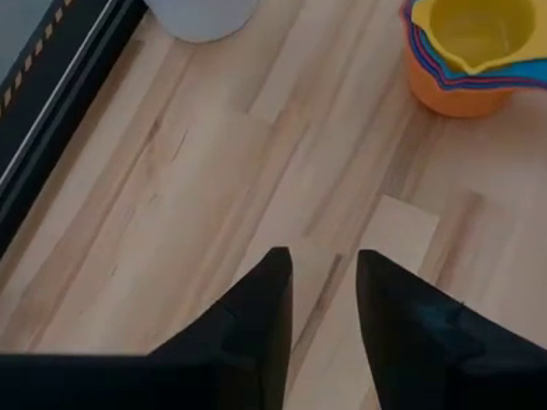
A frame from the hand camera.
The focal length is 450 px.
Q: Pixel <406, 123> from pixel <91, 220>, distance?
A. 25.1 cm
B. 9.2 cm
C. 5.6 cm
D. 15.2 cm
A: A
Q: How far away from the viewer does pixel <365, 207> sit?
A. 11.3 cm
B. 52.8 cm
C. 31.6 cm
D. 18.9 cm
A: C
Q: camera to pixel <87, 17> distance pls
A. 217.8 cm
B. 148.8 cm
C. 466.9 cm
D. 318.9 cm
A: B
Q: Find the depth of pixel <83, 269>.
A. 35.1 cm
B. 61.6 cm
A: A
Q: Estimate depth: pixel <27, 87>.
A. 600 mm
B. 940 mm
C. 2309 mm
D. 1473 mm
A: D
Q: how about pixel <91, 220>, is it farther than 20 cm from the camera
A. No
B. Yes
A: B
